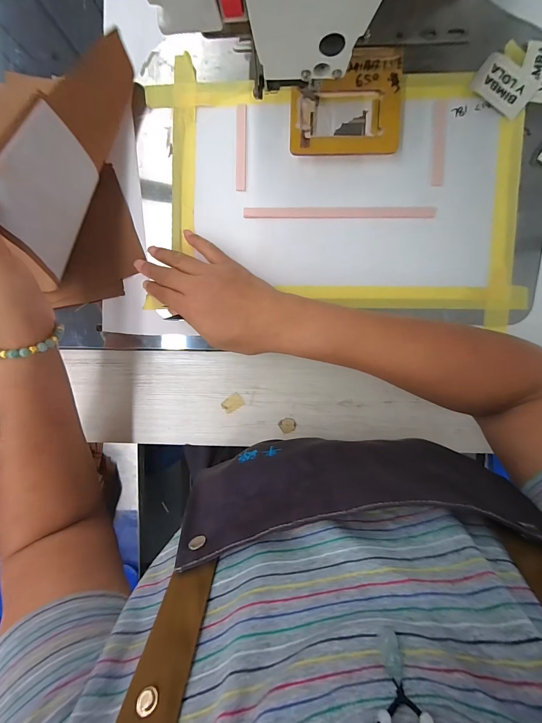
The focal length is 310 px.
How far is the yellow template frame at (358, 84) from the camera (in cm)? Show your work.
Endpoints: (290, 101), (402, 101)
Real span ~ 11.0 cm
Span in the image = 402 - 290 = 112 px
Distance = focal length * real span / span in the image = 310 * 11.0 / 112 = 30.4 cm
